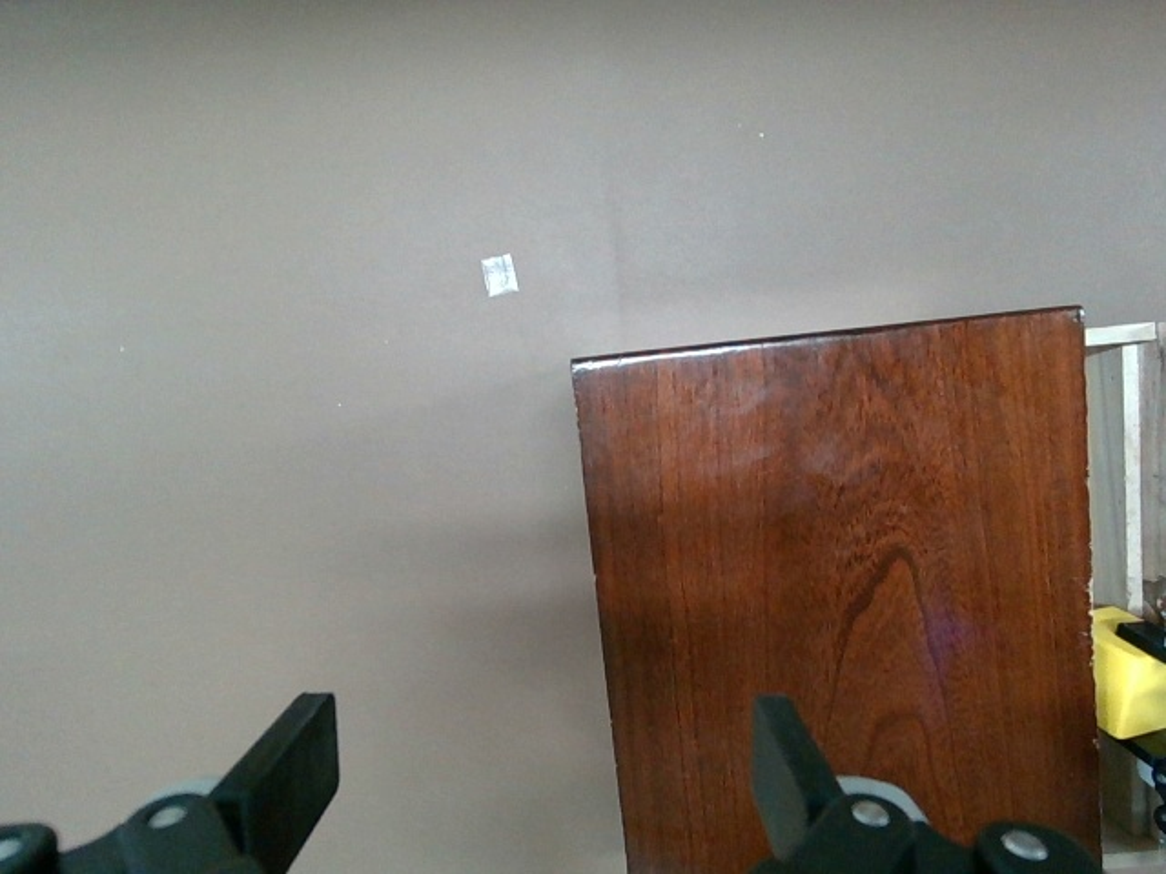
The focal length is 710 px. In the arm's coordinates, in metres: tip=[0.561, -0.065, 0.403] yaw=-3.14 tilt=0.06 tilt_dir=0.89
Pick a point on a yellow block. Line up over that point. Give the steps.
Yellow block: at (1132, 678)
Going straight down, the gripper lands at: (583, 514)
Gap right in the picture ≈ 0.295 m
Gap up in the picture ≈ -0.097 m
Picture right, in the arm's axes = (cos(yaw), sin(yaw)) = (cos(-3.14), sin(-3.14)) = (-1.000, -0.002)
Picture up, in the arm's axes = (-sin(yaw), cos(yaw)) = (0.002, -1.000)
Move = gap right × picture right + gap up × picture up = 0.295 × (-1.000, -0.002) + (-0.097) × (0.002, -1.000) = (-0.295, 0.096) m
Target = tip + move = (0.561, -0.065) + (-0.295, 0.096) = (0.266, 0.031) m
Distance to move = √((-0.295)² + 0.096²) = 0.310 m
Lined up before the move (within 0.02 m)? 0.310 ≥ 0.02, so no
